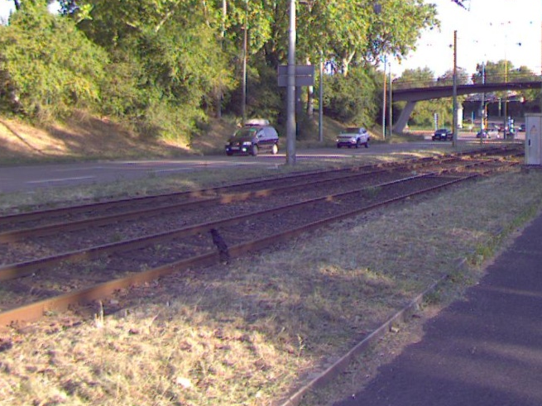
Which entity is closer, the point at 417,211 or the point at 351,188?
the point at 417,211

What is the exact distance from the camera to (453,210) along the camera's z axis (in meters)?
12.6

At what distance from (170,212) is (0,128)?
28467 mm

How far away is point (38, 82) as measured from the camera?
3995cm

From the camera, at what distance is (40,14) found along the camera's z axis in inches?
1626

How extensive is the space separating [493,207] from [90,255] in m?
6.59

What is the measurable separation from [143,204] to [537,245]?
738 centimetres

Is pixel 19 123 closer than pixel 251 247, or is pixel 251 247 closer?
pixel 251 247

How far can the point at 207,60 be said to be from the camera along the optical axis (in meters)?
51.4

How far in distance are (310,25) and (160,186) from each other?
176 ft

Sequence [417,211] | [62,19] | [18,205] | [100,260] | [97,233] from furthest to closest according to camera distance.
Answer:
[62,19]
[18,205]
[417,211]
[97,233]
[100,260]

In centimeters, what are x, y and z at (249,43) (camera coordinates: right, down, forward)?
(-169, -1242, 6551)

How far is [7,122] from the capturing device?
135 feet

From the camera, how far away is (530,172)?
2124 centimetres

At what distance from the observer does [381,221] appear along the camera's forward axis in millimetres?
11506

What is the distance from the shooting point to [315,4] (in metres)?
69.6

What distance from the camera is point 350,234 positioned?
34.1 ft

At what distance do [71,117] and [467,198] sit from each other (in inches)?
1388

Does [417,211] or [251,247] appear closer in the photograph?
[251,247]

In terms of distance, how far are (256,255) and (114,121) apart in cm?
4178

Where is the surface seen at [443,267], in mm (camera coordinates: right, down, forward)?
(1737, 625, 8139)

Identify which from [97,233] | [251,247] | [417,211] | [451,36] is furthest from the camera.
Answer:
[451,36]

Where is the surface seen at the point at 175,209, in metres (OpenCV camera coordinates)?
(-1.65, 0.09, 14.69)
